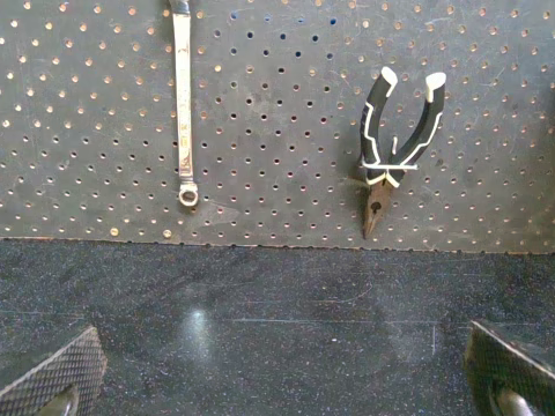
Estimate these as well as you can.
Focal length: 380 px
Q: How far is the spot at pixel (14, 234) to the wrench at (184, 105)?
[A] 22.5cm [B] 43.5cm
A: [A] 22.5cm
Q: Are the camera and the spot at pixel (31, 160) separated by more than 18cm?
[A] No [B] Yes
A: [B] Yes
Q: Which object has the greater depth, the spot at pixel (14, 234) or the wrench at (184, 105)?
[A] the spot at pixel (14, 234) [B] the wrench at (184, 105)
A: [A] the spot at pixel (14, 234)
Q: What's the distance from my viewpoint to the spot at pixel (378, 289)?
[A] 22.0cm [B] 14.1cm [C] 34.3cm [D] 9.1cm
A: [C] 34.3cm
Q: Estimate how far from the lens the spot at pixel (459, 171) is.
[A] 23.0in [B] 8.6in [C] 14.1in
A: [C] 14.1in
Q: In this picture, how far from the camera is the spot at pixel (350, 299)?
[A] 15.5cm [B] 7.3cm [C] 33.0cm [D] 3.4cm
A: [C] 33.0cm
